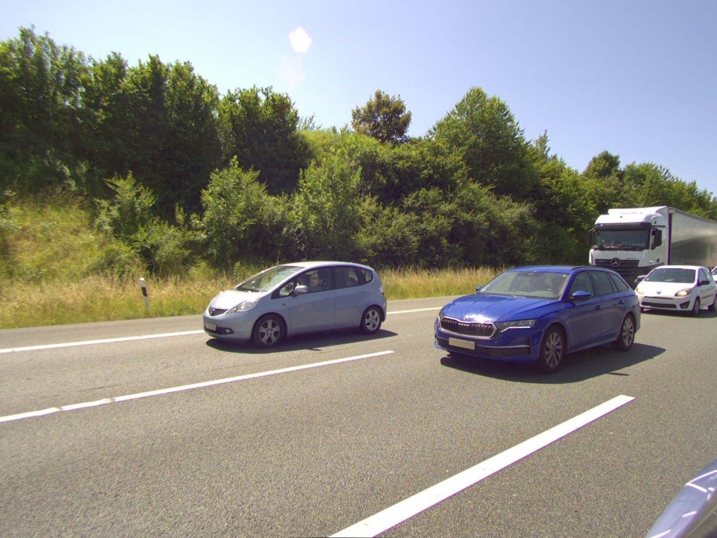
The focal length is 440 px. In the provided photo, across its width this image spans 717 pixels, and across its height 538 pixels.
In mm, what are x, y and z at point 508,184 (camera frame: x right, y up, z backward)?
(12097, 6615, -36327)

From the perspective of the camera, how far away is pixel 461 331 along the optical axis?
6.40 metres

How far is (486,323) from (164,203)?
19097 millimetres

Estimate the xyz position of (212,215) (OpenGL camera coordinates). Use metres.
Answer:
(-5.70, 2.01, -17.12)

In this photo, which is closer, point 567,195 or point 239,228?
point 239,228

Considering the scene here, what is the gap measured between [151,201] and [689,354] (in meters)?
17.9

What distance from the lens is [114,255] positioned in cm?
1488

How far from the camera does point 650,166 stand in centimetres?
6321

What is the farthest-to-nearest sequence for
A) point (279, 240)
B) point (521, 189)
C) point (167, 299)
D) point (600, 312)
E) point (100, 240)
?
1. point (521, 189)
2. point (279, 240)
3. point (100, 240)
4. point (167, 299)
5. point (600, 312)

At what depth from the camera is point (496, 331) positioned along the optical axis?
6.04m

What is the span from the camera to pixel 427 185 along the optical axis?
2990 cm

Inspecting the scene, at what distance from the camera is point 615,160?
57.3 meters

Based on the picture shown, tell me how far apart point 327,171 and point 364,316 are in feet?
41.3

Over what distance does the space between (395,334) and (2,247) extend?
46.1ft

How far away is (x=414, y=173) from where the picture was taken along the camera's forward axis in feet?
96.0

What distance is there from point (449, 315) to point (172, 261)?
13.1 m

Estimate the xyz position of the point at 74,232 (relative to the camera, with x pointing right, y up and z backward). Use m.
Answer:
(-10.99, 1.34, -16.84)

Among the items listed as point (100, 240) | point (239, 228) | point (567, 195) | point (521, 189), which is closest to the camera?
point (100, 240)

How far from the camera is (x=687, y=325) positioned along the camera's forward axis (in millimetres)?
11360

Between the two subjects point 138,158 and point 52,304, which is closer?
point 52,304

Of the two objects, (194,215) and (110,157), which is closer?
(194,215)

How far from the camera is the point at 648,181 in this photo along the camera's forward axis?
6348 cm

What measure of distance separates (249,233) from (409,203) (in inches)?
435
